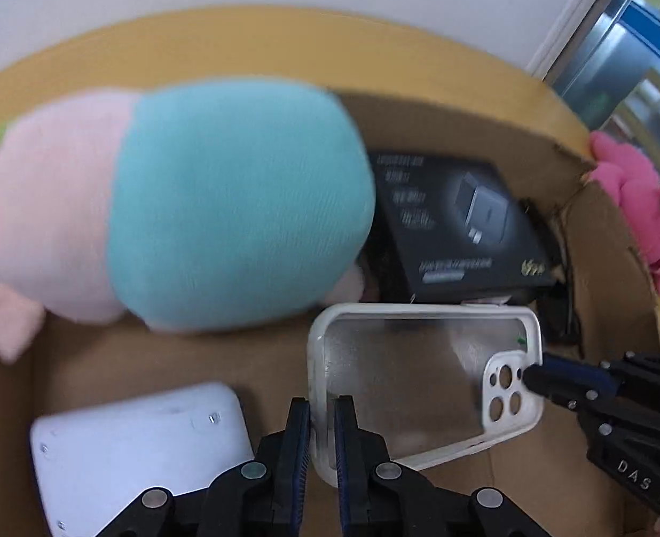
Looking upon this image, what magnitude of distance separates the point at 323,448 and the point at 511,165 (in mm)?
252

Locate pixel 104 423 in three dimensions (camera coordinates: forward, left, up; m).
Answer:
(0.109, 0.102, -0.065)

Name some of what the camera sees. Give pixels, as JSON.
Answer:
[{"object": "pink plush", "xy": [639, 200]}, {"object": "yellow worktop", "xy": [270, 39]}, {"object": "plush toy", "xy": [175, 200]}]

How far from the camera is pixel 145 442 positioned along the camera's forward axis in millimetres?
110

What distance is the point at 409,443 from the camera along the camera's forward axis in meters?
0.14

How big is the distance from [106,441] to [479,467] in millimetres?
194

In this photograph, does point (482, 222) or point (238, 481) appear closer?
point (238, 481)

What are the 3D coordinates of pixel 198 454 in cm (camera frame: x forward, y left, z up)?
(11.3, 5.6, -7.6)

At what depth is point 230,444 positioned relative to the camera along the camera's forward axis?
0.390 feet

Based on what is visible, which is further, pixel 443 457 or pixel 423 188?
pixel 423 188

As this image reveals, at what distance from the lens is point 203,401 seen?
126 mm

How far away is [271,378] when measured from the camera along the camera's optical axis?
0.484 ft

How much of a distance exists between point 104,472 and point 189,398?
0.06m

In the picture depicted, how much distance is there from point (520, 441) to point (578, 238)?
0.730 ft

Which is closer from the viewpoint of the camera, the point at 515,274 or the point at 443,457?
the point at 443,457

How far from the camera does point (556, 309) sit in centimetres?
21.5

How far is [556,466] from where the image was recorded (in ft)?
0.50

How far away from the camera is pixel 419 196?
184 millimetres
